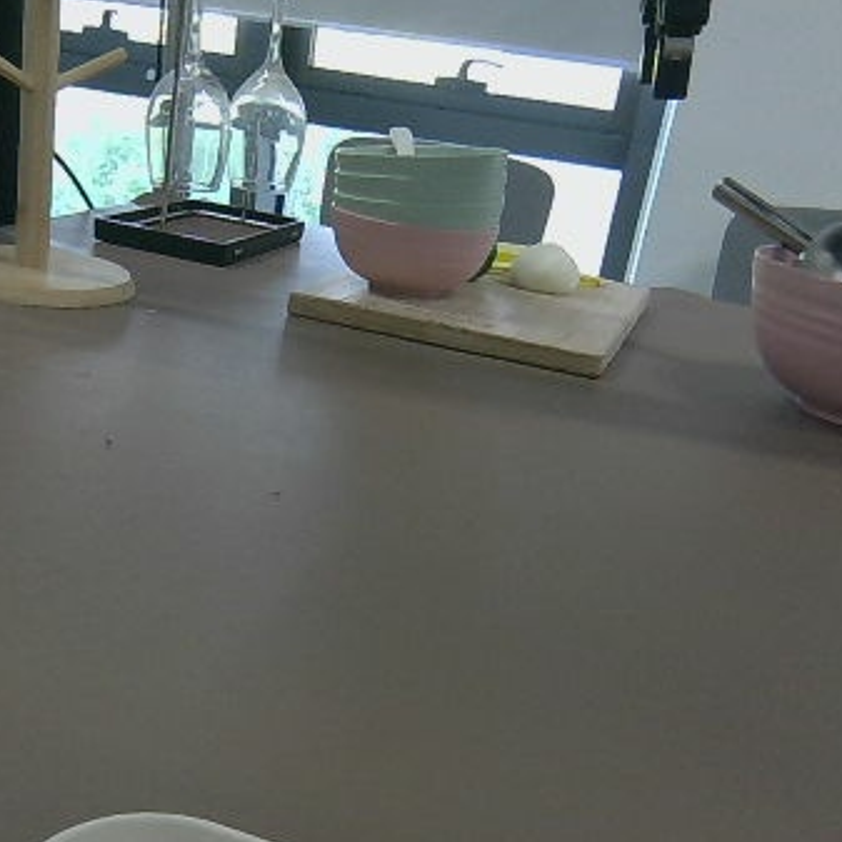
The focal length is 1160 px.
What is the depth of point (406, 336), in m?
0.833
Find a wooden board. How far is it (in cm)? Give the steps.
Position in the image: (575, 333)
Endpoints: (338, 322), (630, 329)
Size in the image = √((630 - 338)² + (329 - 322)²) = 292 px
Real size ≈ 22.8 cm
Depth = focal length × real size / size in the image = 1160 × 22.8 / 292 = 90.6 cm
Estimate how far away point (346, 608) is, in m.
0.432
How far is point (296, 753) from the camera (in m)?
0.343
